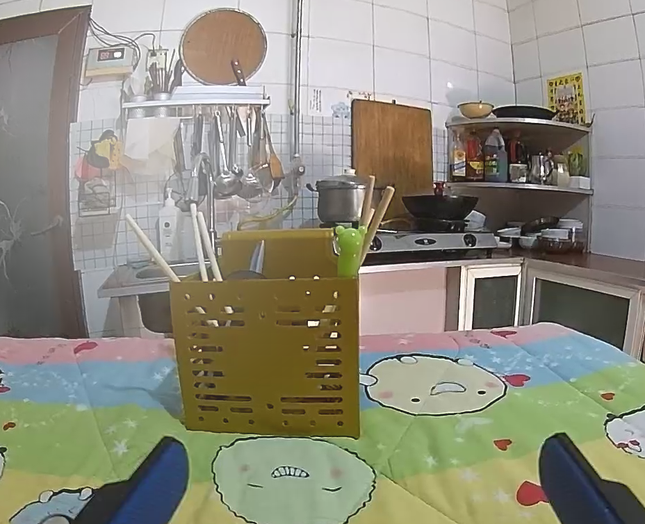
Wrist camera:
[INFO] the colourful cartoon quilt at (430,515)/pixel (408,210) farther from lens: pixel (408,210)
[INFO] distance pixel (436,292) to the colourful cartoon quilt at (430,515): 1.36 m
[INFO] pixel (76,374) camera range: 0.44 m
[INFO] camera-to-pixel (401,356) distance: 0.48 m
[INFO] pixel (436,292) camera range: 1.53 m
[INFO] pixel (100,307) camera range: 1.59 m
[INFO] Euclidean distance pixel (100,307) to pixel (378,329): 1.12 m
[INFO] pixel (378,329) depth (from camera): 1.46 m
